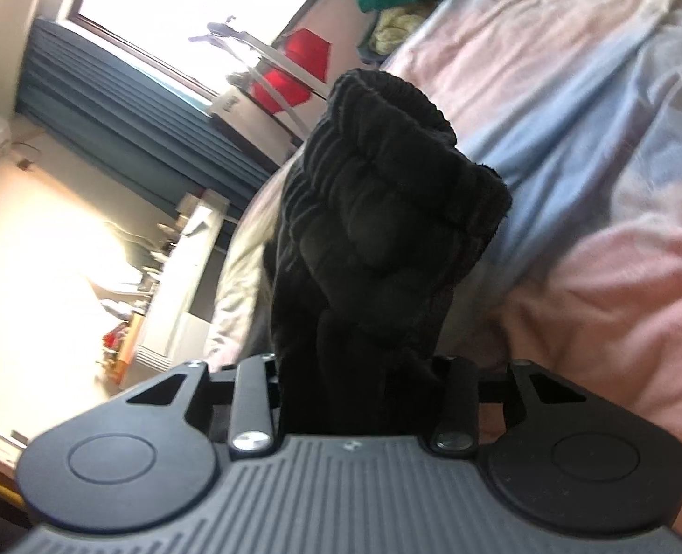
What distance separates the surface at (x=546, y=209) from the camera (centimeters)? 18.6 centimeters
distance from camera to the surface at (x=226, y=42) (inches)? 41.7 inches
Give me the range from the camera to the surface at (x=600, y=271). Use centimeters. 13.6 centimeters
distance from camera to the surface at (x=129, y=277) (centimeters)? 189.1 centimeters
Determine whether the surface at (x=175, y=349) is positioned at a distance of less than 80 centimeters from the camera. no
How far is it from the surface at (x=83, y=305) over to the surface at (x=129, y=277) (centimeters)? 36.4 centimeters
